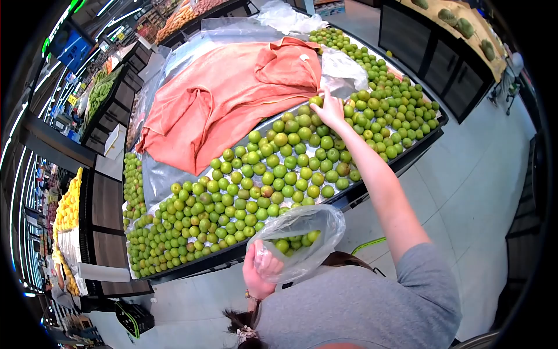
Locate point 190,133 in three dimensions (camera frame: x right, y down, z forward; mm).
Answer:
(-287, -139, 552)

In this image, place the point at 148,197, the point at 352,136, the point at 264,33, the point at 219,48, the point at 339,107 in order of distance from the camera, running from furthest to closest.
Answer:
1. the point at 264,33
2. the point at 148,197
3. the point at 219,48
4. the point at 339,107
5. the point at 352,136

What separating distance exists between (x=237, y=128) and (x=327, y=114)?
282mm

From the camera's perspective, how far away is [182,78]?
544 millimetres

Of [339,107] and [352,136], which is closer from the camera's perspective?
[352,136]

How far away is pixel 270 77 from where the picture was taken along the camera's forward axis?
51.6cm

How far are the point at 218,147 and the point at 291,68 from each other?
36.5cm

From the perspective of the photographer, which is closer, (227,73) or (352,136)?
(352,136)

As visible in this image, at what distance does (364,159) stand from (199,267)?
0.683 meters

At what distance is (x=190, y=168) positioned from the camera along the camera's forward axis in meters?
0.545

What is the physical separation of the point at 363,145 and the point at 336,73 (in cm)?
30.7

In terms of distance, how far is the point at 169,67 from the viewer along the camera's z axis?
1.791 ft

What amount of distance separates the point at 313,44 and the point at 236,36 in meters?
0.348

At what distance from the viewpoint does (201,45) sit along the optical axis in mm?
527

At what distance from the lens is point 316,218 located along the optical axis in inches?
17.68

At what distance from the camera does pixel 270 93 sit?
539 millimetres

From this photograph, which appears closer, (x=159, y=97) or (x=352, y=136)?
(x=352, y=136)

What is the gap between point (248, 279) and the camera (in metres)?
0.286

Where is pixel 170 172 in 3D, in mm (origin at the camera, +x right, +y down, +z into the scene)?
(-396, -9, 595)

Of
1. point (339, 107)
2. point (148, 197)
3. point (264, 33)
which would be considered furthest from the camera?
point (264, 33)

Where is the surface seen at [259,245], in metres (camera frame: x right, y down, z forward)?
(-0.027, 0.122, 0.291)

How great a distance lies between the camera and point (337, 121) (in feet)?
1.394

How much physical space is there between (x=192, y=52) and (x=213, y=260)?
2.680 ft
